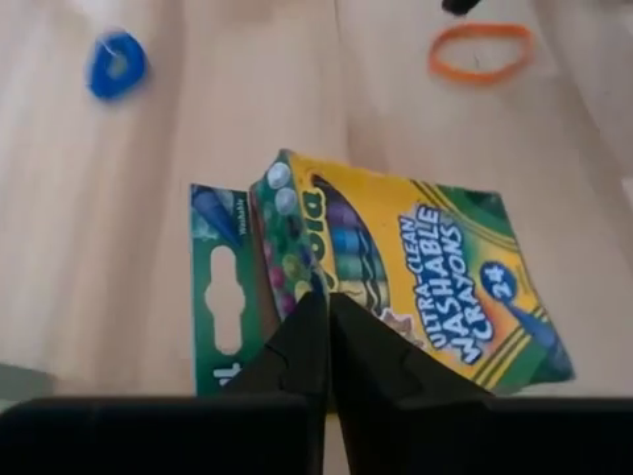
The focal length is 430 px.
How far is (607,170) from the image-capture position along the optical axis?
0.784 feet

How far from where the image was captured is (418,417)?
5.0 cm

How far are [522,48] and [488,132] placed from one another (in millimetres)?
76

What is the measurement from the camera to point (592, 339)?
0.199 metres

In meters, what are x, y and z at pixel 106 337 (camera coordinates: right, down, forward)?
(-0.109, 0.052, 0.213)

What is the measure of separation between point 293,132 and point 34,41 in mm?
244

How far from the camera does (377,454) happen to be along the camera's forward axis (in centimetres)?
6.5

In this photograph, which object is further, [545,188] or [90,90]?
[90,90]

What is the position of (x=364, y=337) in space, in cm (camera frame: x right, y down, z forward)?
(0.9, 1.8, 7.9)

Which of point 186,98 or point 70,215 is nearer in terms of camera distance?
point 70,215

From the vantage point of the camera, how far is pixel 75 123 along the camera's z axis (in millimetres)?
286

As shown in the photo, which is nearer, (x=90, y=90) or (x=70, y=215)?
(x=70, y=215)

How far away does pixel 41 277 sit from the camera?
0.232 meters

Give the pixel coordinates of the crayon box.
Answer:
(417, 283)

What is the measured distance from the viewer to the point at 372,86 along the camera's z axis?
11.03 inches

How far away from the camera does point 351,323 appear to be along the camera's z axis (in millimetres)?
86

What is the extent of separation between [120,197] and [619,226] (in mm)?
274

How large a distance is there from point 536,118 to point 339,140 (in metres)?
0.116
